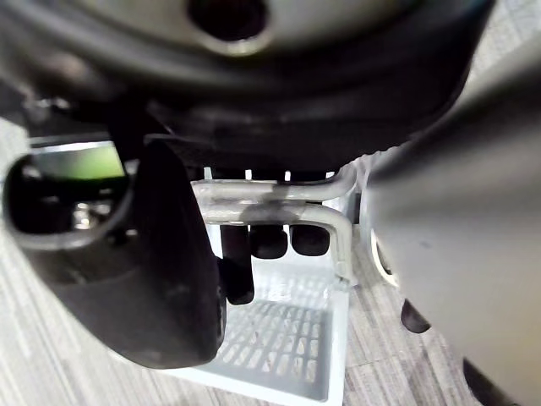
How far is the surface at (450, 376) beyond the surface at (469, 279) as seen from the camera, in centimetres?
roughly 56.6 cm
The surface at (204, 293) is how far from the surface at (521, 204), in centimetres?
roughly 8.2 cm
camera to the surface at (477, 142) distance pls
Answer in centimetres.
roughly 7.4 cm
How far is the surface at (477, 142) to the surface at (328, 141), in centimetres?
roughly 4.8 cm
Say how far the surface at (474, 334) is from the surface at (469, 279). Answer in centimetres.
roughly 1.7 cm
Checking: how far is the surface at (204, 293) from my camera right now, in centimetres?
roughly 6.5 cm
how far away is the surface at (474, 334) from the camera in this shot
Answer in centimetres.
roughly 7.6 cm
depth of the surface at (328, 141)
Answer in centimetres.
roughly 6.1 cm
